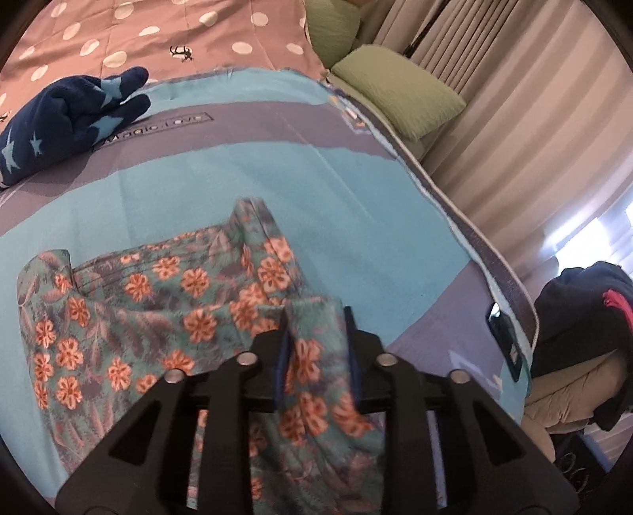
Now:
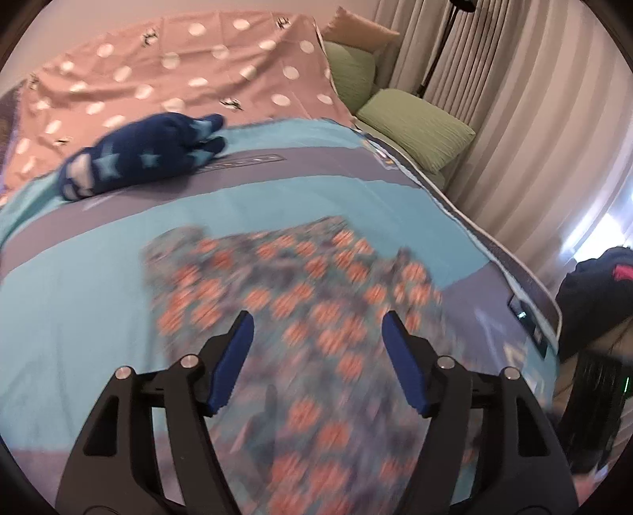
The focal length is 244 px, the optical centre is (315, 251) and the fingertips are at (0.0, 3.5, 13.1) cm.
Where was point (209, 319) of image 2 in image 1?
[71, 400]
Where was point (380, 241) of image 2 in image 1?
[323, 252]
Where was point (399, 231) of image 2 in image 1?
[359, 229]
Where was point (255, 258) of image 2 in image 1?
[123, 300]
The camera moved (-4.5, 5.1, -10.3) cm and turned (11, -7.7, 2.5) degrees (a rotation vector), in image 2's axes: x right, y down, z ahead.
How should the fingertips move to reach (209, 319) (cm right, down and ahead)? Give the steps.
Same point in image 1: (71, 400)
Lens distortion: too large to triangulate
Depth ~ 18.7 cm
Right of the camera ~ -9.0 cm
Down from the camera ~ 5.7 cm
From the fingertips = (right, down, depth) - fingertips = (-9.0, 5.7, 18.7) - (0.0, 3.5, 13.1) = (-9.0, 2.2, 5.6) cm
Is that point where the fingertips would close? no
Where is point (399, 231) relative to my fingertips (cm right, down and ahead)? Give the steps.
Same point in image 1: (359, 229)
Lens distortion: small
With the camera's turn undone = (359, 229) rotated by (-11, 7.7, -2.5) degrees = (394, 273)
Shift in y = 273 - 231 = 42 px
Pixels from centre = 273 - 251 = 22 px
Depth = (focal length * move down - pixels from centre * move ahead) / shift = (244 * 5.1 - 22 * (-10.3)) / 42 = (1244.4 - (-226.6)) / 42 = 1471 / 42 = 35.0 cm
Right of the camera ~ 12.6 cm
Down from the camera ~ -3.1 cm
From the fingertips = (right, down, depth) - fingertips = (12.6, -3.1, 35.0) - (0.0, 3.5, 13.1) = (12.6, -6.6, 21.9) cm
Is that point where the fingertips would close? no
